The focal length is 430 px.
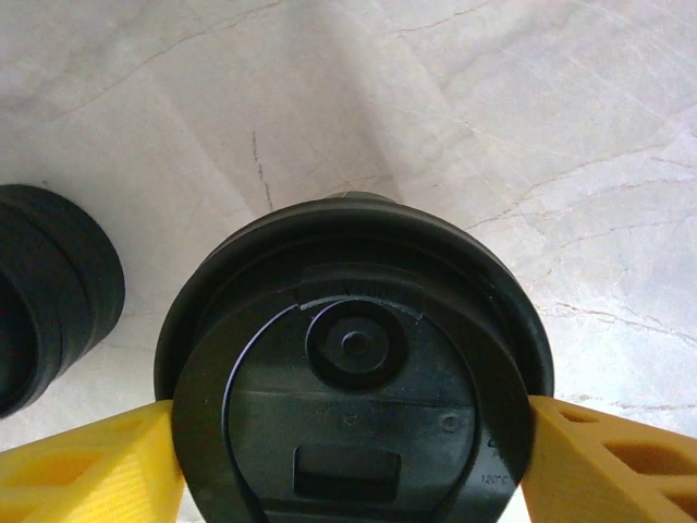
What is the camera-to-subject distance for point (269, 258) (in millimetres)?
84

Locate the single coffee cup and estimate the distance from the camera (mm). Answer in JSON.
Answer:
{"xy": [354, 343], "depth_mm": 77}

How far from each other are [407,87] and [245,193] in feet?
0.27

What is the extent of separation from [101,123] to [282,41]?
0.288ft

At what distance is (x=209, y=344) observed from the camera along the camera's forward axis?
7.6 cm

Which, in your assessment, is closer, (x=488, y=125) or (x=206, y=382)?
(x=206, y=382)

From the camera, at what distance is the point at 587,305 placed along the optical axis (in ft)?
0.66

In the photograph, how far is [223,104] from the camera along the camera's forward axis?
181 mm

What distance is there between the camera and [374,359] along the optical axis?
77 millimetres

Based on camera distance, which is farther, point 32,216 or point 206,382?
point 32,216

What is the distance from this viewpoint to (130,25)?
0.570 ft

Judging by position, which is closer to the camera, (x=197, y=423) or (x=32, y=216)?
(x=197, y=423)

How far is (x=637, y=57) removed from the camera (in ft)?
0.55

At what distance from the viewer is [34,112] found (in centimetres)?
18.7

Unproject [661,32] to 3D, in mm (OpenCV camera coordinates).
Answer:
(122, -89, 163)

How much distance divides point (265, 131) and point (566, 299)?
158 mm

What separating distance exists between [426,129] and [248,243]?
4.79 inches

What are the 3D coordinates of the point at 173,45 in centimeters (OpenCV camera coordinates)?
(-7.0, -9.0, 17.5)
